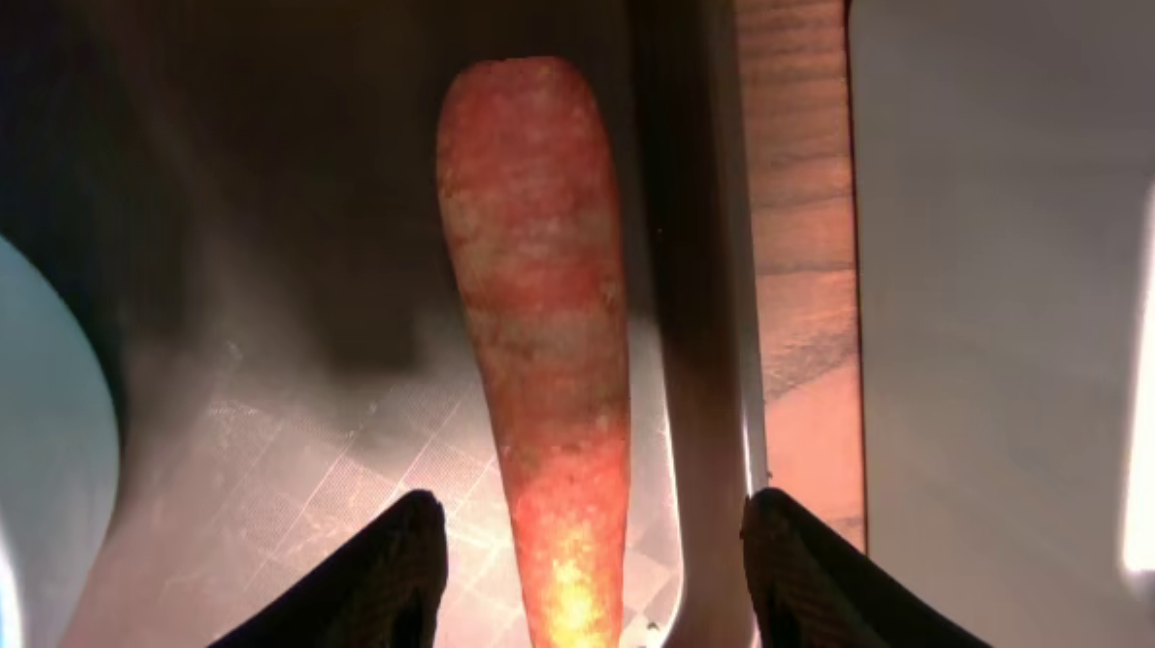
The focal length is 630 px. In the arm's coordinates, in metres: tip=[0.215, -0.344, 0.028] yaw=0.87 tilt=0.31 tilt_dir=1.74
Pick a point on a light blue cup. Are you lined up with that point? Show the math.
Light blue cup: pixel (37, 408)
Going straight down, the gripper lands at: (570, 488)
Error right in the image ≈ -0.074 m
Error up in the image ≈ 0.020 m
Image right, in the arm's axes = (cos(yaw), sin(yaw)) = (cos(0.87), sin(0.87)) = (0.645, 0.764)
Image up, in the arm's axes = (-sin(yaw), cos(yaw)) = (-0.764, 0.645)
Move = error right × image right + error up × image up = -0.074 × (0.645, 0.764) + 0.020 × (-0.764, 0.645) = (-0.063, -0.044) m
Goal = tip + move = (0.215, -0.344) + (-0.063, -0.044) = (0.152, -0.388) m
Distance to move = √((-0.063)² + (-0.044)²) = 0.077 m
Lined up (within 0.02 m)? 0.077 ≥ 0.02, so no
